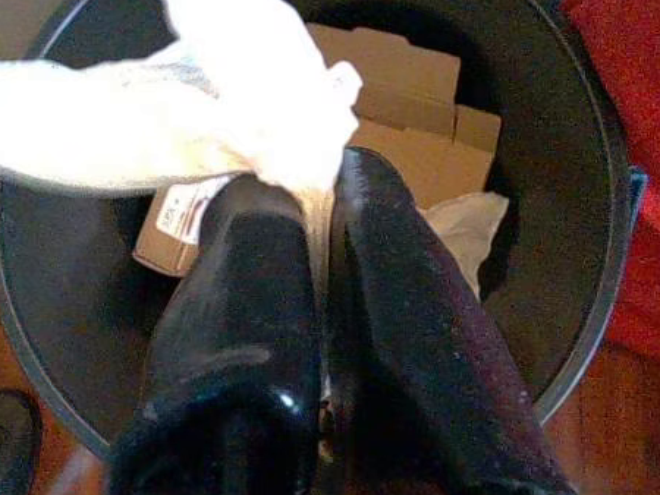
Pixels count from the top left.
(1) How far away from the viewer does the point at 341,147 sit? (Unit: inches)
Solution: 3.3 inches.
(2) How far away from the viewer does the crumpled white tissue at 201,113 sit? (Unit: inches)
Solution: 3.2 inches.
(3) How far away from the viewer does the point at 330,122 sit? (Unit: inches)
Solution: 3.2 inches.
(4) How far away from the viewer does the point at 618,467 sit? (Unit: inches)
Solution: 23.8 inches.
(5) How far away from the viewer does the point at 63,41 sit? (Unit: inches)
Solution: 11.9 inches.
(6) How far away from the viewer does the point at 583,50 sit? (Unit: inches)
Solution: 10.5 inches.
